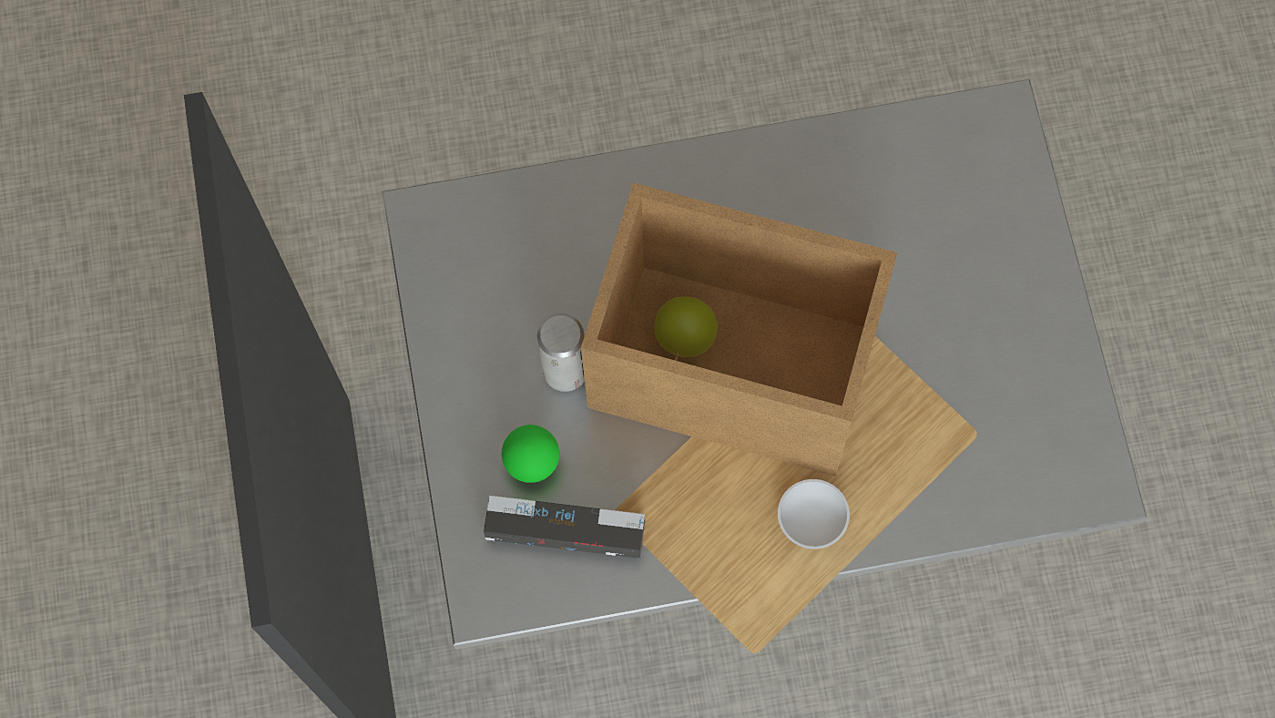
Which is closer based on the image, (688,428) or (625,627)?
(688,428)

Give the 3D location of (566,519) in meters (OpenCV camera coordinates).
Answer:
(-0.081, 0.182, 2.393)

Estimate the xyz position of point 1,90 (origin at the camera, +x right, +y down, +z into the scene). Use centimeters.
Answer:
(-105.6, -44.5, 350.1)

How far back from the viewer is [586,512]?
239.5 cm

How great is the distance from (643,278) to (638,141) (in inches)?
38.26

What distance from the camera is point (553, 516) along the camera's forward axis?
239.4 centimetres

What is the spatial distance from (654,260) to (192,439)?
1.112m

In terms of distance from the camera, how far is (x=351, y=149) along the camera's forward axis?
3459 mm

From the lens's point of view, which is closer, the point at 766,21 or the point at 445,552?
the point at 445,552

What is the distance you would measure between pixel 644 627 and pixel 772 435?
908 millimetres

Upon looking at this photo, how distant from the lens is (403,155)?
3455 mm

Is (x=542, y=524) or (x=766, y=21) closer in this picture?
(x=542, y=524)

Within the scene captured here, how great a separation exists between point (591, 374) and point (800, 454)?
0.260 metres

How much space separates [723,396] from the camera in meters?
2.283

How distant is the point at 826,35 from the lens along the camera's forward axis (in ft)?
11.530

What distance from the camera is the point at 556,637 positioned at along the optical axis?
320.1 cm

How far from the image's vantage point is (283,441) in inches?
95.39

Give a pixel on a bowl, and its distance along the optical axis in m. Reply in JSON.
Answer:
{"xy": [813, 514], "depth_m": 2.427}

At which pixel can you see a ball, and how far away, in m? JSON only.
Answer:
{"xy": [530, 453], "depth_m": 2.391}
